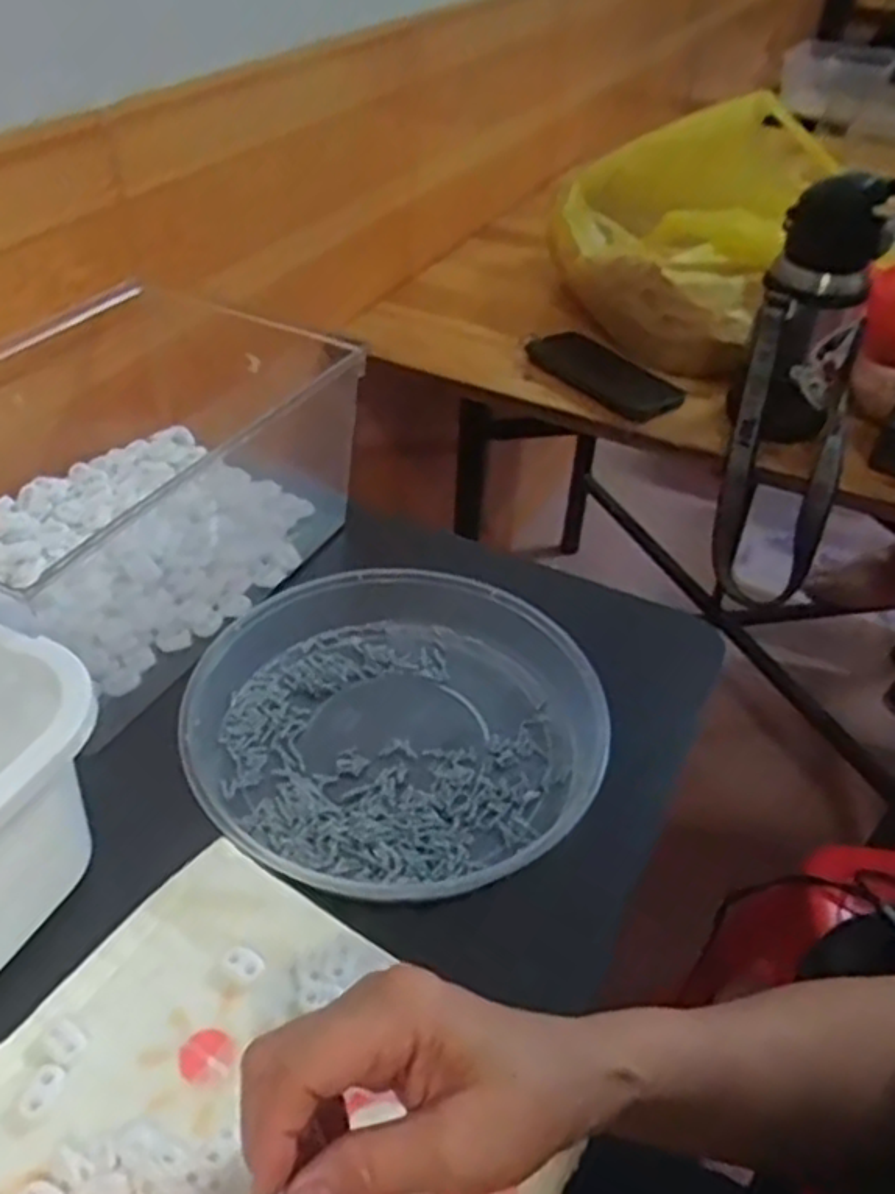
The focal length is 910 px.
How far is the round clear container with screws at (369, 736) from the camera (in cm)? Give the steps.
Edge pixels: (178, 736), (610, 736)
Real size across the line of sight ≈ 25.2 cm
Size in the image = 610 − 178 = 432 px
Depth = focal length × real size ÷ size in the image = 910 × 25.2 ÷ 432 = 53.1 cm
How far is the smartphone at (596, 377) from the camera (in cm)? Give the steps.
Edge pixels: (535, 338), (667, 412)
Real size across the line of sight ≈ 15.3 cm
Size in the image = √((667 − 535)² + (412 − 338)²) = 151 px
Depth = focal length × real size ÷ size in the image = 910 × 15.3 ÷ 151 = 92.2 cm
